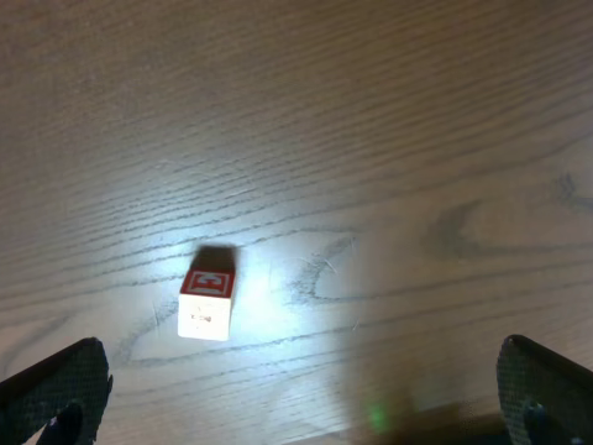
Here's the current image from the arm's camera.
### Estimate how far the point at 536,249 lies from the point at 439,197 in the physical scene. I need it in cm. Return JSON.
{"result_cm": 7.9}

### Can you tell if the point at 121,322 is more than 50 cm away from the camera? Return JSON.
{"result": false}

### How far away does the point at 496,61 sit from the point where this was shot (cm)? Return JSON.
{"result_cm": 21.2}

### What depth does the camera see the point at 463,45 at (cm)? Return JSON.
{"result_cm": 20.9}

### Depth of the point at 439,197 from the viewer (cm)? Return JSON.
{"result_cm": 24.2}

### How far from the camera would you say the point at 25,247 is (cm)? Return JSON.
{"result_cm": 24.6}

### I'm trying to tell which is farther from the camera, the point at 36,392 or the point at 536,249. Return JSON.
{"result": "point at 536,249"}

